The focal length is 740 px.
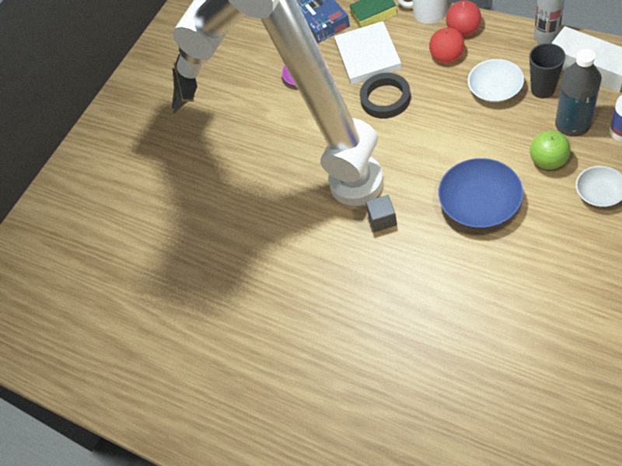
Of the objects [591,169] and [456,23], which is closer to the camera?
[591,169]

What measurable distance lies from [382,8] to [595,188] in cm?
63.7

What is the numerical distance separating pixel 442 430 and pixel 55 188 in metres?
0.975

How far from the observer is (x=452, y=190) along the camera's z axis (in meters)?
1.438

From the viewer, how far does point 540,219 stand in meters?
1.386

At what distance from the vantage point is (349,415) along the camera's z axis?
126.3cm

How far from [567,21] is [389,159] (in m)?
1.576

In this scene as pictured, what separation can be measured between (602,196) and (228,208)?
2.370 feet

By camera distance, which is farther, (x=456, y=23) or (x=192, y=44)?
(x=456, y=23)

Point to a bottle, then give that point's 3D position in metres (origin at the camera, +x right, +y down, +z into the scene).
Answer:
(578,95), at (0.490, -0.251, 1.363)

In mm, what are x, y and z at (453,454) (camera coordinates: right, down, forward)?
(230, 357, 1200)

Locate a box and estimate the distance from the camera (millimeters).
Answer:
[367,52], 1645 millimeters

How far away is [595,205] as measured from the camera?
1.358m

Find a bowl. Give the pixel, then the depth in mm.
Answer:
[599,186], 1395 mm

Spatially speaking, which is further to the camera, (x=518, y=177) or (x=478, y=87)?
(x=478, y=87)

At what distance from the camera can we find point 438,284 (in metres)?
1.355

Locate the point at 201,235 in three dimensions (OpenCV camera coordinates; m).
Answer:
(-0.220, 0.005, 1.502)

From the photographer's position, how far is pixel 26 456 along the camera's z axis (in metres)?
2.244

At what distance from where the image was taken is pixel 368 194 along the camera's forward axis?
144.4cm

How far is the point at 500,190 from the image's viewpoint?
1427mm
